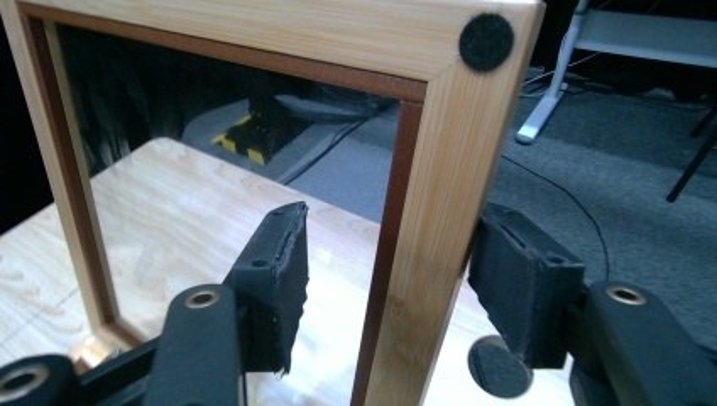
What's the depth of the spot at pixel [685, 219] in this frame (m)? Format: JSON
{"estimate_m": 1.16}
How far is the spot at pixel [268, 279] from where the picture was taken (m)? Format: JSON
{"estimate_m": 0.07}
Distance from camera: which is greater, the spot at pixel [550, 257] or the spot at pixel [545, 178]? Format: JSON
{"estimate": "spot at pixel [545, 178]"}
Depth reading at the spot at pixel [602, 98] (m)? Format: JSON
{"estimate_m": 1.66}
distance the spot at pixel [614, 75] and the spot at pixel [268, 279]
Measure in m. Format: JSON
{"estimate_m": 2.09}
